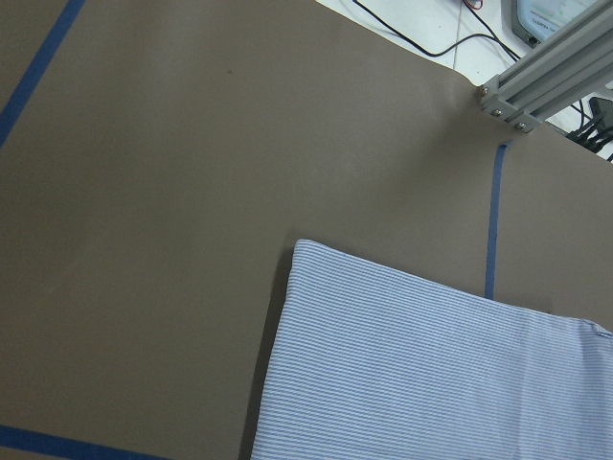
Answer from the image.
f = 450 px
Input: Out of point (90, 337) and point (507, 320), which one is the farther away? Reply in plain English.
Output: Comparing how far point (90, 337) and point (507, 320) are from the camera, the farther is point (507, 320).
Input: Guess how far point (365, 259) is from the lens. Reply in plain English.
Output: The depth of point (365, 259) is 0.362 m.
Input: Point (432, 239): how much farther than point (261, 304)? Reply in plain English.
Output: The difference in camera distance, point (432, 239) minus point (261, 304), is 0.077 m.
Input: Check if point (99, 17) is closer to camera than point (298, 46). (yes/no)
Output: Yes
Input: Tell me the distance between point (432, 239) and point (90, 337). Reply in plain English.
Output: The Euclidean distance from point (432, 239) to point (90, 337) measures 0.278 m.
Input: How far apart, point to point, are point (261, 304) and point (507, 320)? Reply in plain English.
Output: In the real scene, point (261, 304) and point (507, 320) are separated by 0.228 m, point to point.
